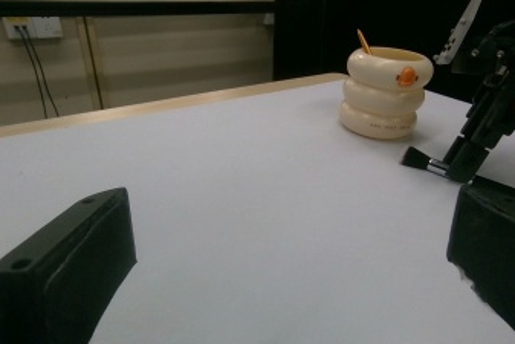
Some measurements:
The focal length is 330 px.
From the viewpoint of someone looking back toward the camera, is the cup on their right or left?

Left.

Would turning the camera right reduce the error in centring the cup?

Yes.

